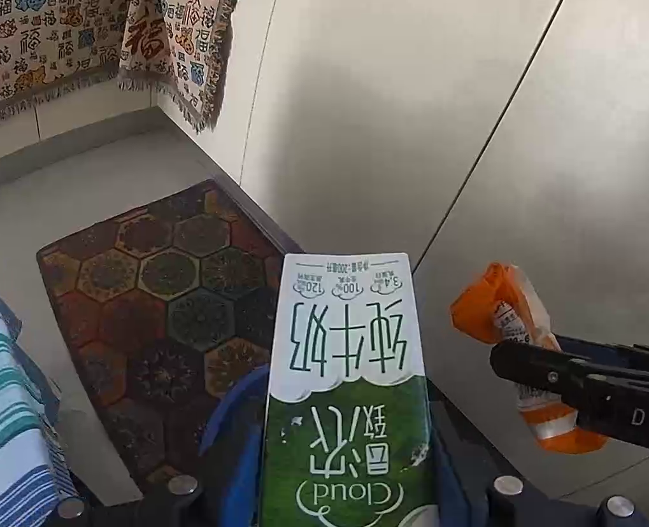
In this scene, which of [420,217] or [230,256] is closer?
[420,217]

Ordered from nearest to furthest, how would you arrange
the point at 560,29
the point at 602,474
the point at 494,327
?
the point at 494,327, the point at 560,29, the point at 602,474

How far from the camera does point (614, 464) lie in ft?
1.21

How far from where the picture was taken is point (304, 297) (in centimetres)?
13.1

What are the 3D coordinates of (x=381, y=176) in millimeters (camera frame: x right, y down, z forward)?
(78, -121, 524)

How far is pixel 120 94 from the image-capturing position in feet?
2.82

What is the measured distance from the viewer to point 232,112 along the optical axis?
72.9cm

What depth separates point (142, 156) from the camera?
96.9cm

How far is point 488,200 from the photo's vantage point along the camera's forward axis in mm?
417

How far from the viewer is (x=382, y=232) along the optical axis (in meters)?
0.56

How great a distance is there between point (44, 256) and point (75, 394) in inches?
13.34

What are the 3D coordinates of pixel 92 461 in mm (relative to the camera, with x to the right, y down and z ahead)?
(-363, 291, 462)

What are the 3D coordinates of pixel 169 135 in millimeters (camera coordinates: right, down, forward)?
(-464, -393, 1062)

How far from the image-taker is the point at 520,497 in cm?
6.0

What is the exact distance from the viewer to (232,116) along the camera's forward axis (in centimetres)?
73.5

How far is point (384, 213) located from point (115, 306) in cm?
51.1

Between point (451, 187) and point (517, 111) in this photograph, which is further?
point (451, 187)

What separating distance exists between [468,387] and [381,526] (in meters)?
0.53

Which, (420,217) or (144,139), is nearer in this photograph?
(420,217)

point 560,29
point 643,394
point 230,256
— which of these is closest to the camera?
point 643,394

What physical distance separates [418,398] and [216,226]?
812 mm

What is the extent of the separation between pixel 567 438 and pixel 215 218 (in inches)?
32.90

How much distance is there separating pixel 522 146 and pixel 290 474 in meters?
0.39
